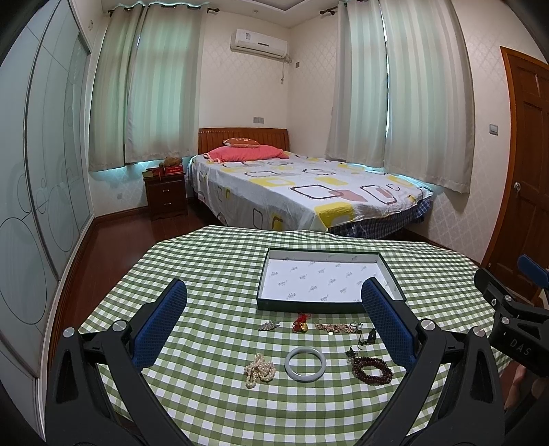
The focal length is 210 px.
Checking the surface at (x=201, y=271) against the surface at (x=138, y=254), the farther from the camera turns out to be the surface at (x=138, y=254).
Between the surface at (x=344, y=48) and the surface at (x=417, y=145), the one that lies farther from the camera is the surface at (x=344, y=48).
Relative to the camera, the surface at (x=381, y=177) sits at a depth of 163 centimeters.
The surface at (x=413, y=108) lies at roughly 138 centimeters from the camera.
